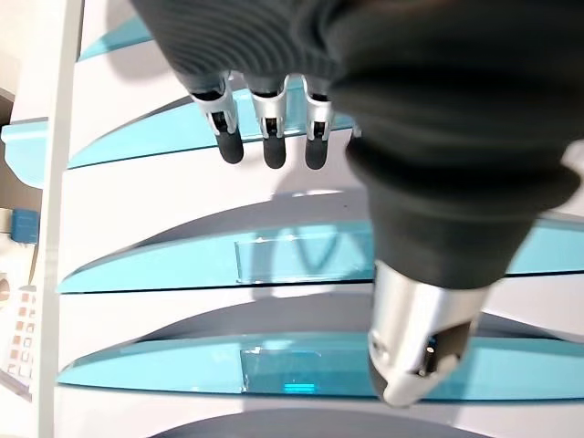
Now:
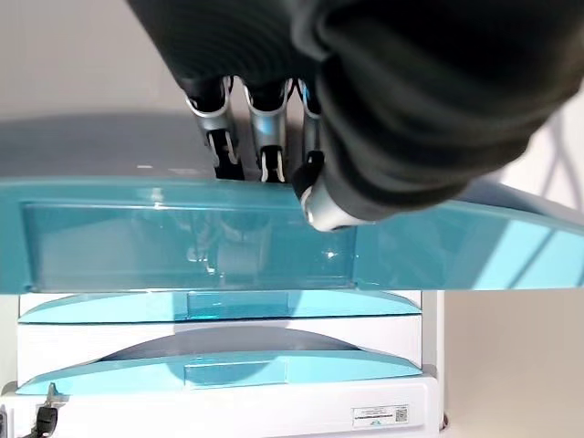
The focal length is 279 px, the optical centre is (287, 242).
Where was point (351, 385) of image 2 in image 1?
out of view
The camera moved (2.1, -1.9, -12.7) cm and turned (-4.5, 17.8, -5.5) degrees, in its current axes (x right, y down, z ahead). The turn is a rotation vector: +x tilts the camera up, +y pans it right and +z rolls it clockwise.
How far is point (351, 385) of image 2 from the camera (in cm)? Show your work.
In image 1: out of view, so can't triangulate
Depth ≈ 27.2 cm
